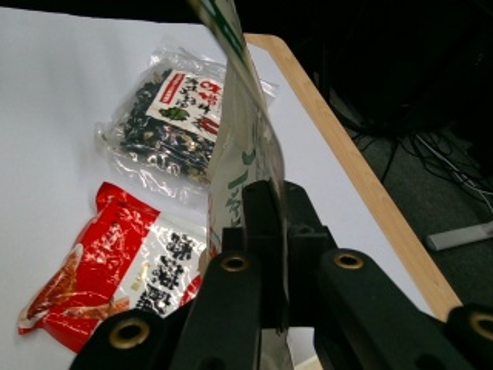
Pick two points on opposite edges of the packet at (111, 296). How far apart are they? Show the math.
Real size ≈ 13.5 cm
Opposite edges: (77, 350), (164, 215)
Size in the image = √((164 − 77)² + (350 − 215)²) = 161 px
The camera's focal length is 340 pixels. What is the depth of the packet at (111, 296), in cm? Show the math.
Depth = focal length × real size / size in the image = 340 × 13.5 / 161 = 28.5 cm
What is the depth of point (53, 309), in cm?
26.0
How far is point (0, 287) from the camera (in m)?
0.272
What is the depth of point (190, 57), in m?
0.501
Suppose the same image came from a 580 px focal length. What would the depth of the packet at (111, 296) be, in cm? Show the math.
Depth = focal length × real size / size in the image = 580 × 13.5 / 161 = 48.6 cm
